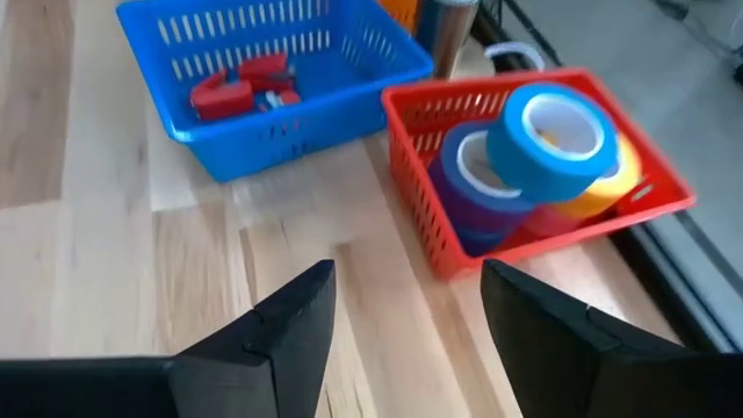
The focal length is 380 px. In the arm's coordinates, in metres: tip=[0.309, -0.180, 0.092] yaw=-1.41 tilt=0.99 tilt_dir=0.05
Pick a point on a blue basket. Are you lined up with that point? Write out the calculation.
Blue basket: at (267, 128)
Where the gripper would land if lowered straight down: (368, 359)
Offset right in the image: about -0.063 m
Offset up in the image: about 0.104 m
Image right, in the arm's axes = (cos(yaw), sin(yaw)) = (cos(-1.41), sin(-1.41)) = (0.160, -0.987)
Image up, in the arm's axes = (-sin(yaw), cos(yaw)) = (0.987, 0.160)
Move = offset right * image right + offset up * image up = -0.063 * (0.160, -0.987) + 0.104 * (0.987, 0.160) = (0.093, 0.079) m
Target = tip + move = (0.309, -0.180) + (0.093, 0.079) = (0.402, -0.101) m
Distance to move = sqrt(0.093^2 + 0.079^2) = 0.122 m
Lined up (within 0.02 m)? 0.122 >= 0.02, so no
